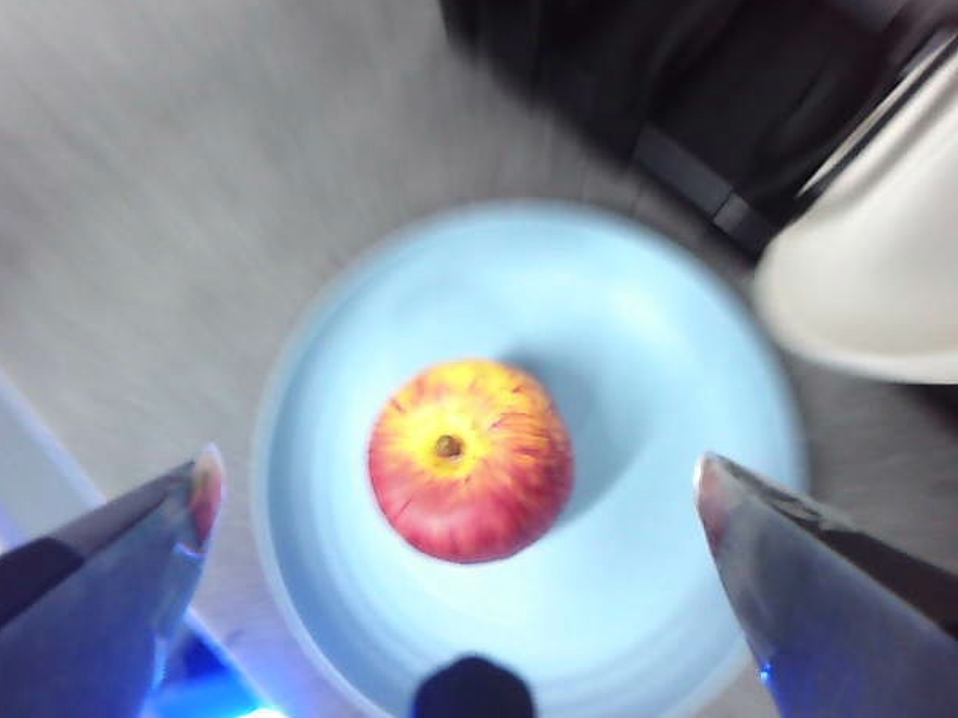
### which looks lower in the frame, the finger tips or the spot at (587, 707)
the spot at (587, 707)

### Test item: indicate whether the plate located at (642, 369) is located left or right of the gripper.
right

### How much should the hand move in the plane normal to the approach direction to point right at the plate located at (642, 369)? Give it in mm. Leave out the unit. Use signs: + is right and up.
72, -42

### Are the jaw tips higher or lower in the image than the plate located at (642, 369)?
lower

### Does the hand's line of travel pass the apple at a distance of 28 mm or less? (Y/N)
N

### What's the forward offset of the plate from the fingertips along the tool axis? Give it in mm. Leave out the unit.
143

